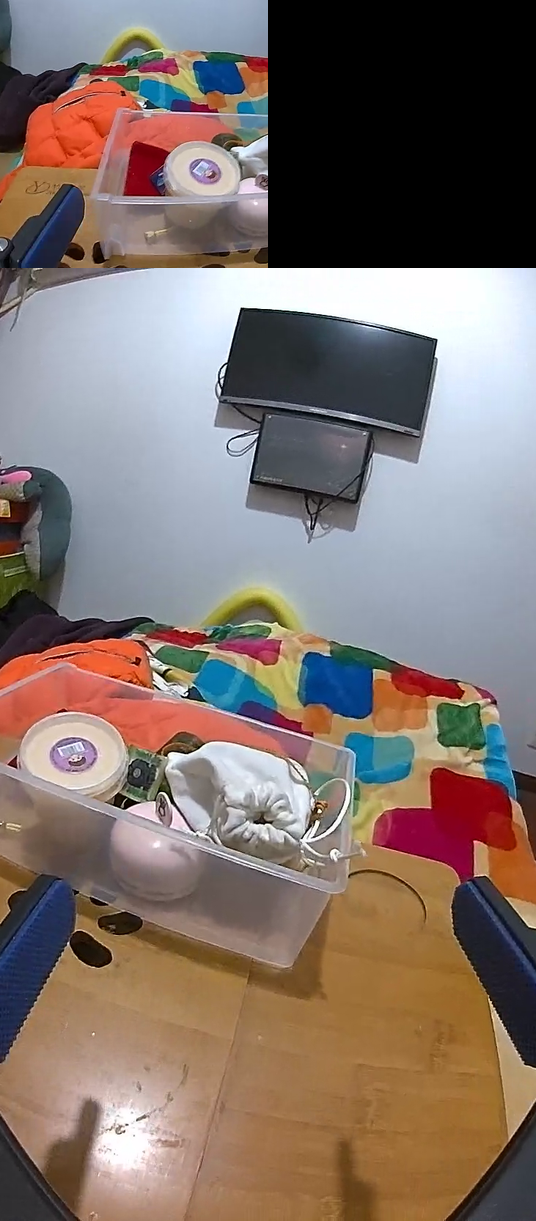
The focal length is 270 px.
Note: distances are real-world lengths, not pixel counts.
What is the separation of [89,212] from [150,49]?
1.559m

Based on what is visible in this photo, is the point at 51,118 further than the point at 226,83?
No

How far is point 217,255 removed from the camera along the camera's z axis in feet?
0.751

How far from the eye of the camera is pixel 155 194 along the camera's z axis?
0.942ft

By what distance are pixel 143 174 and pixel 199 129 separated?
9.2cm

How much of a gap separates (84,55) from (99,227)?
5.541 feet

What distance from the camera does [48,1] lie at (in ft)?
5.165

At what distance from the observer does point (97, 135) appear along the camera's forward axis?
0.443m

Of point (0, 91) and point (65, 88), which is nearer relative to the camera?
point (65, 88)

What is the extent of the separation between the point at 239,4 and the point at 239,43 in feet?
0.895

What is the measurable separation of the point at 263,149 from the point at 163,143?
13.2 centimetres

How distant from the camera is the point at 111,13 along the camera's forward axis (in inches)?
63.34

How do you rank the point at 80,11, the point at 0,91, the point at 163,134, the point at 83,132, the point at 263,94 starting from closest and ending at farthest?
the point at 163,134, the point at 83,132, the point at 263,94, the point at 0,91, the point at 80,11

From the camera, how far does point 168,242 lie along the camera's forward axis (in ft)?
0.713

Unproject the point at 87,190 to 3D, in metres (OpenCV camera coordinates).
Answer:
(-0.058, 0.067, 0.322)

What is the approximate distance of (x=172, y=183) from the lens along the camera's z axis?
21.9 centimetres

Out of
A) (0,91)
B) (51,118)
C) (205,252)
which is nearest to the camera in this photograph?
(205,252)

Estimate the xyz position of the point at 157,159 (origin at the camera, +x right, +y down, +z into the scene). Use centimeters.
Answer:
(2.7, 3.0, 31.3)

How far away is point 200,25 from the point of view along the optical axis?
1.613 metres

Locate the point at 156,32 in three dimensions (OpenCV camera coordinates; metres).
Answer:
(0.128, -0.644, 1.661)

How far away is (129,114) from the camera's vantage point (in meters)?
0.334

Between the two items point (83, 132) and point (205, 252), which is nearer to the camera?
point (205, 252)

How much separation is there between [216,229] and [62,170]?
0.223 metres
